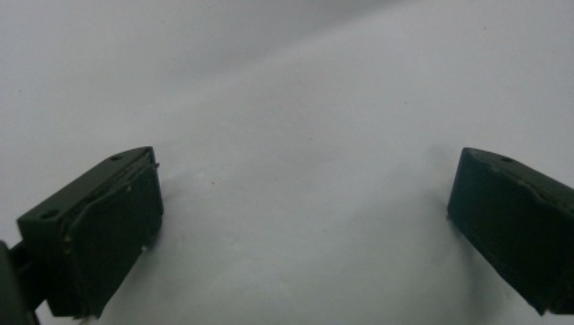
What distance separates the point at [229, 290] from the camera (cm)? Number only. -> 8.9
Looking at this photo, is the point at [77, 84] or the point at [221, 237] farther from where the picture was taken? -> point at [77, 84]
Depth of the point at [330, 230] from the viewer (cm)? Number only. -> 9.6
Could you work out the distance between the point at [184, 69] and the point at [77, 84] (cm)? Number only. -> 4.3
